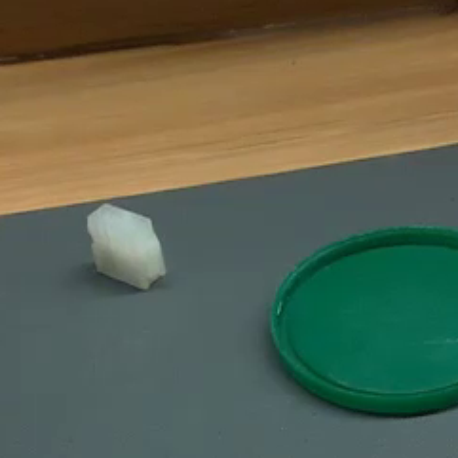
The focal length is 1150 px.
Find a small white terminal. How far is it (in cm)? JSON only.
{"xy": [126, 248], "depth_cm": 40.7}
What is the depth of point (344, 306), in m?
0.39
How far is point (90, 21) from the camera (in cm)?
56.1
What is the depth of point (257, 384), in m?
0.37
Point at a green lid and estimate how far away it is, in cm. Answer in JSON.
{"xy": [405, 316], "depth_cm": 38.1}
